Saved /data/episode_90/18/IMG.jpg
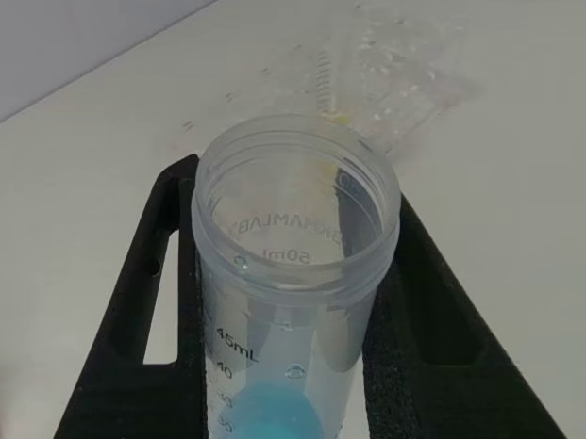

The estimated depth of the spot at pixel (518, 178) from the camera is 45.8 cm.
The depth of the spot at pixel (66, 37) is 48.2 cm.
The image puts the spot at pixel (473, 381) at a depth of 7.9 cm.
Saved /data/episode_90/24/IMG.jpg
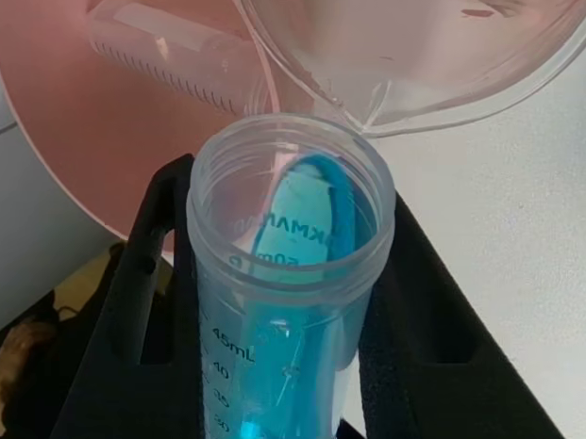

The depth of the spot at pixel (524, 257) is 26.8 cm.
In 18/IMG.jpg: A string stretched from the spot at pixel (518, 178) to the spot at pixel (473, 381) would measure 40.6 cm.
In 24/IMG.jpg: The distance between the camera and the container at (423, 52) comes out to 24.1 cm.
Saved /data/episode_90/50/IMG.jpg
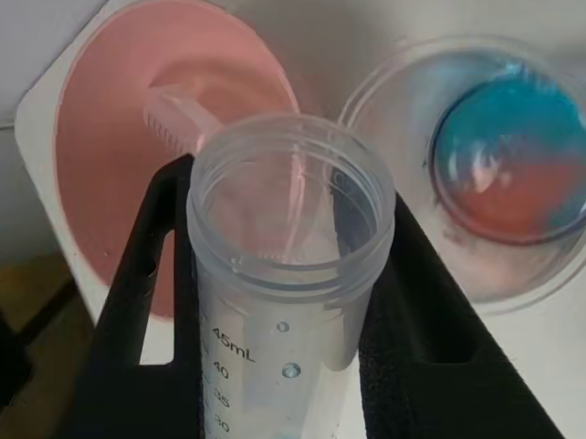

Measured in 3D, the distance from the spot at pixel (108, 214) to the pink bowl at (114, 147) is 3.8 cm.
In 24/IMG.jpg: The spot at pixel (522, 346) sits 29.4 cm from the camera.
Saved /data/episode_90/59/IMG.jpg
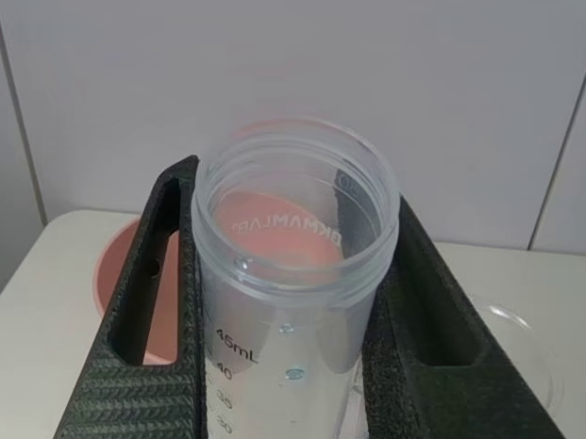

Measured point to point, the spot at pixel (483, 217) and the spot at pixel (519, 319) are 8.3 cm apart.
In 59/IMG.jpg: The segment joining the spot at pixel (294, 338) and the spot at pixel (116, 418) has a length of 3.5 cm.
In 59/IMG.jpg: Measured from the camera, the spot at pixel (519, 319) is 44.1 cm away.
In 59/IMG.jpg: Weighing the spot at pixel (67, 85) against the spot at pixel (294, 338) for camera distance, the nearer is the spot at pixel (294, 338).
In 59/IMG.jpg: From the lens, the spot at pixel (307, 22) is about 39.3 cm away.
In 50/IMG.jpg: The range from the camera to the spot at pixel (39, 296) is 161.2 cm.
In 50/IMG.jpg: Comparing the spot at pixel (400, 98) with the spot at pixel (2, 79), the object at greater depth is the spot at pixel (2, 79).
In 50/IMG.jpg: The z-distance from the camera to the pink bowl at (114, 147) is 32.5 cm.
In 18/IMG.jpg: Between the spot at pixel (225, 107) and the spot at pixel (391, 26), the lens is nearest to the spot at pixel (225, 107).
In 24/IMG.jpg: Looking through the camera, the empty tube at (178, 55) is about 23.6 cm away.
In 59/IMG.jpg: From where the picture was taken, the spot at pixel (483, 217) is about 48.2 cm away.
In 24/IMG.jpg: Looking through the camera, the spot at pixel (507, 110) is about 23.9 cm away.
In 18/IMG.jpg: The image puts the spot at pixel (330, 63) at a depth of 53.8 cm.
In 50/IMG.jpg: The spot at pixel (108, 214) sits 32.3 cm from the camera.
